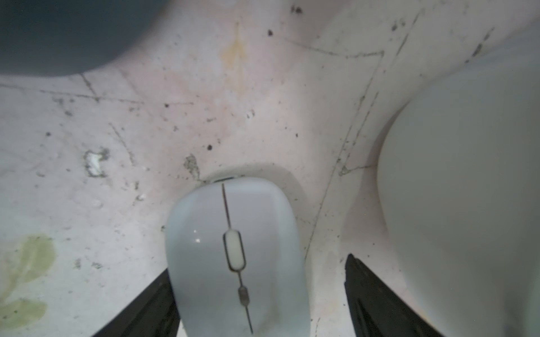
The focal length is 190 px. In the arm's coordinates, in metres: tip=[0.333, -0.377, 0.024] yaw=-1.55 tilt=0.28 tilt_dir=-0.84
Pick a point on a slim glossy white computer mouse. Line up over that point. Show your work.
Slim glossy white computer mouse: at (233, 256)
Going straight down, the gripper lands at: (266, 271)
Offset right in the picture ≈ -0.016 m
Offset up in the picture ≈ 0.021 m
Picture right, in the arm's axes = (cos(yaw), sin(yaw)) = (cos(-1.55), sin(-1.55)) = (0.021, -1.000)
Picture up, in the arm's axes = (-sin(yaw), cos(yaw)) = (1.000, 0.021)
Move = offset right * picture right + offset up * picture up = -0.016 * (0.021, -1.000) + 0.021 * (1.000, 0.021) = (0.021, 0.016) m
New position = tip + move = (0.333, -0.377) + (0.021, 0.016) = (0.354, -0.361) m
Length of the move = sqrt(0.021^2 + 0.016^2) = 0.026 m
Lined up before moving (within 0.02 m)? 0.026 >= 0.02, so no
